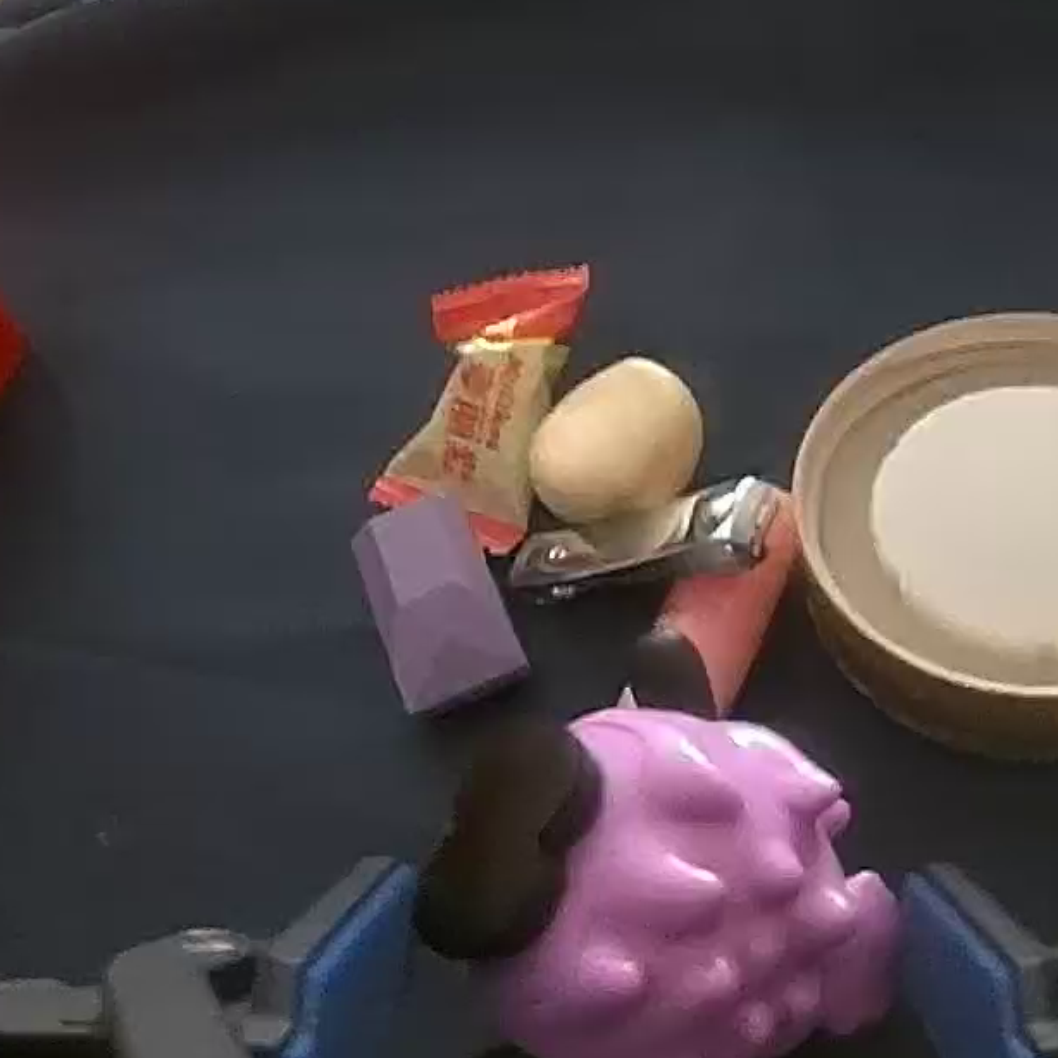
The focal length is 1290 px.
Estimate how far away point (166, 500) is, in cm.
26.0
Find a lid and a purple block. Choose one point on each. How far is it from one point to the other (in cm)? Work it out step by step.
Lid: pixel (1039, 535), depth ≈ 19.3 cm
Purple block: pixel (445, 612), depth ≈ 21.2 cm
Gap in the image plane ≈ 9.5 cm
Depth gap = 21.2 - 19.3 = 1.9 cm
Straight-line distance = √(gap in the image plane² + depth gap²) = √(9.5² + 1.9²) = 9.7 cm
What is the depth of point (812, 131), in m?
0.286
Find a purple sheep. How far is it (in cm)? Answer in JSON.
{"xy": [695, 965], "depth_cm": 12.6}
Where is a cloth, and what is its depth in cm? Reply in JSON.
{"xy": [867, 18], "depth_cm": 29.3}
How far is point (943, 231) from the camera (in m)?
0.261
